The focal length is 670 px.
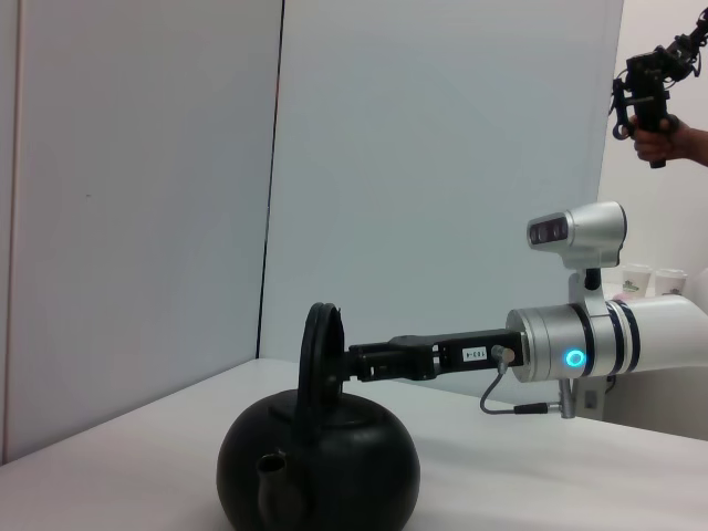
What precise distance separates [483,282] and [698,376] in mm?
1362

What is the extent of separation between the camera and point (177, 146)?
26.40 inches

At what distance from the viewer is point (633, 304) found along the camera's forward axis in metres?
0.53

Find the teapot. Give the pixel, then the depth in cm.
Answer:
[320,466], 38.2 cm

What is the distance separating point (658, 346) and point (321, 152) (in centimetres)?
47.2

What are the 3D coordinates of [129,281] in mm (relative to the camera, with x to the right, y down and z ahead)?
(-202, 12, 633)

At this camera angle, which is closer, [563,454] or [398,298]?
[563,454]

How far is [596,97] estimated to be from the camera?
0.73 metres

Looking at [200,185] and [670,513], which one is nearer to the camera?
[670,513]

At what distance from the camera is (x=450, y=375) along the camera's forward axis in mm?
823

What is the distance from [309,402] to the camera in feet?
1.36

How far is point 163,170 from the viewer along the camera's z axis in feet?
2.14

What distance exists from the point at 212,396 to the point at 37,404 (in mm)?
213

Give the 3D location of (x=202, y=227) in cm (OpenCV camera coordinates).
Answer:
(-15.6, -4.5, 73.5)

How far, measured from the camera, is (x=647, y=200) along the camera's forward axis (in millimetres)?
2258

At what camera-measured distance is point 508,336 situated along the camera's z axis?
1.711ft

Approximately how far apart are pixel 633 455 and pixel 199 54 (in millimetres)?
579

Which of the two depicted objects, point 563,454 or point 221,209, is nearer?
point 563,454
